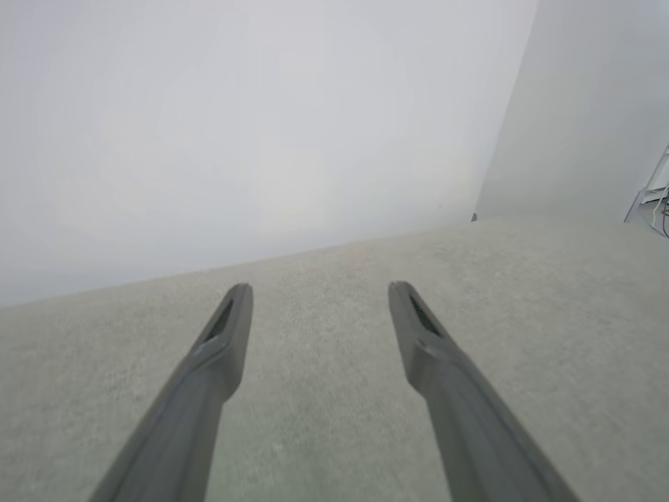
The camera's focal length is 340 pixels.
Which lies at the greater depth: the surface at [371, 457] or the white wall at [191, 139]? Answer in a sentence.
Out of the surface at [371, 457] and the white wall at [191, 139], the one further from the camera is the white wall at [191, 139].
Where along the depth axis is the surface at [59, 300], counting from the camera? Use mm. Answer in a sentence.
The surface at [59, 300] is at a depth of 263 millimetres.
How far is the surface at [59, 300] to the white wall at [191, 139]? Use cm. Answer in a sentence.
Between the surface at [59, 300] and the white wall at [191, 139], the distance is 22.6 centimetres.
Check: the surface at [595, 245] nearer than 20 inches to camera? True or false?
true
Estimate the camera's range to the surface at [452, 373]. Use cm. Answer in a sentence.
From the viewpoint of this photo, the surface at [452, 373] is 7.2 centimetres away.
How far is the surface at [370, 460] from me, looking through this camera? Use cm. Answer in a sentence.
The surface at [370, 460] lies at roughly 16.4 centimetres from the camera.
